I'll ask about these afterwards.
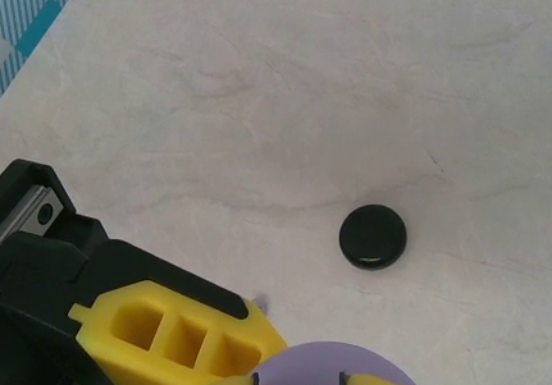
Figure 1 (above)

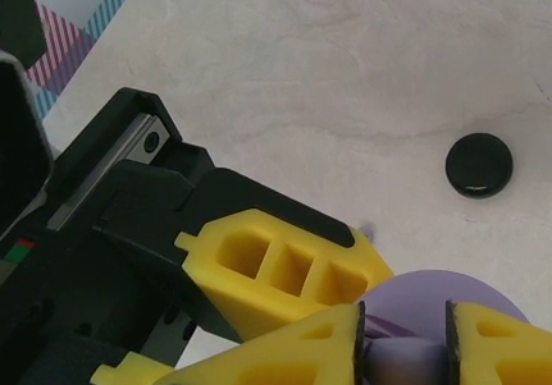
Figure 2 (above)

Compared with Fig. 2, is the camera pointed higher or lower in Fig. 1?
higher
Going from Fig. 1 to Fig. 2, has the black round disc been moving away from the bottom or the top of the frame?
the bottom
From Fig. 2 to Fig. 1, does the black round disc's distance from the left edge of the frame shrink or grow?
shrink
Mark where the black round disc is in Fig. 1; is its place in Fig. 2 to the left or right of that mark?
right
